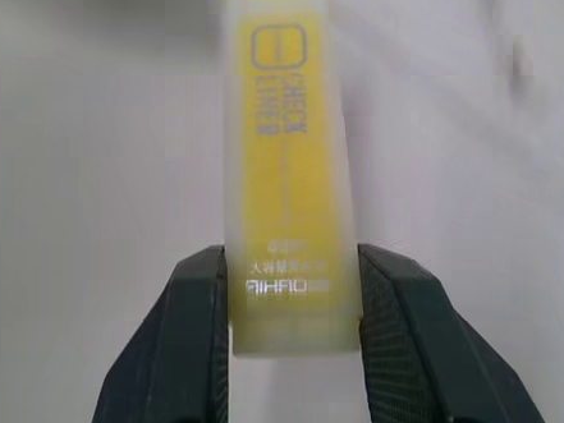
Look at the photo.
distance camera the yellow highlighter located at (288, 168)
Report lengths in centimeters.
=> Roughly 9 centimeters from the viewpoint.
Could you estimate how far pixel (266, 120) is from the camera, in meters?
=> Roughly 0.10 meters from the viewpoint.
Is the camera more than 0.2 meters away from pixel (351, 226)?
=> No
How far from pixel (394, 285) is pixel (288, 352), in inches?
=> My estimate is 1 inch.
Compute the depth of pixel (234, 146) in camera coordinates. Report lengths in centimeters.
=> The depth is 10 centimeters.
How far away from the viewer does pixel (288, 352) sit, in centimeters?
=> Close to 9 centimeters.
